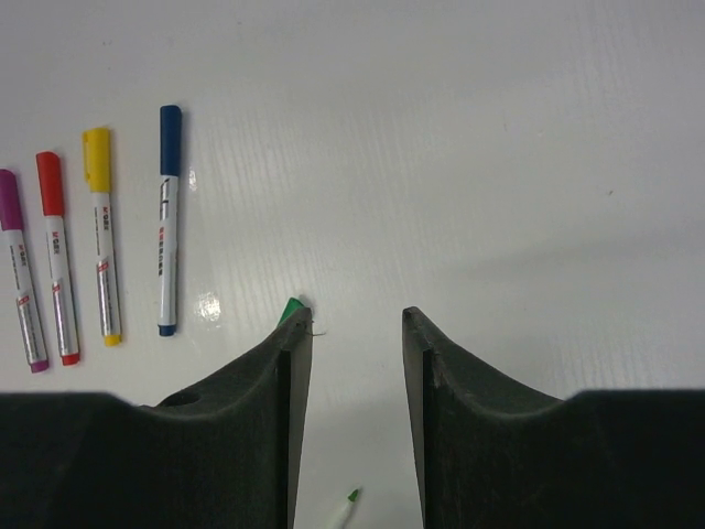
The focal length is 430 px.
Pushed sideways the short way to the frame's border, which border does the blue cap at column 170, row 115 hit, right or left?
left

Which way would a fan aimed from the blue cap at column 170, row 115 at the pen at column 11, row 212 push the air, left or right as seen by the camera?
left

Is the pen at column 11, row 212 in the direction the gripper goes when it moves right in the camera image?
no

If a banner gradually covered the image from the top down, which of the blue cap at column 170, row 115 or the pen at column 11, row 212 would be hidden first?
the blue cap

